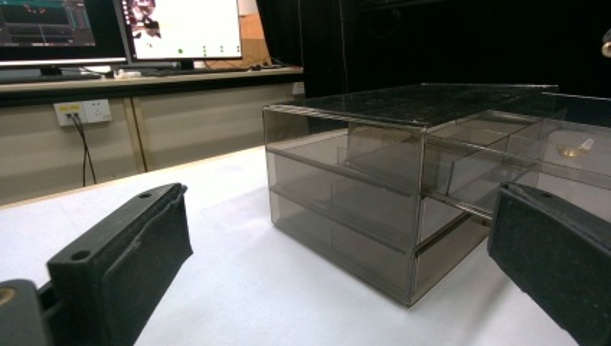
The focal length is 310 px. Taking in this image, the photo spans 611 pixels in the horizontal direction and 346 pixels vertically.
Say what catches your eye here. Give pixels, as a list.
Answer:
- drawer box (404, 179)

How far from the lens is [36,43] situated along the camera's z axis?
0.864m

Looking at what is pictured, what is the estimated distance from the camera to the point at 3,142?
3.010 feet

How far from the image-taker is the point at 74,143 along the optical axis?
3.353 feet

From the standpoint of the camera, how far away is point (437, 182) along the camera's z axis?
177mm
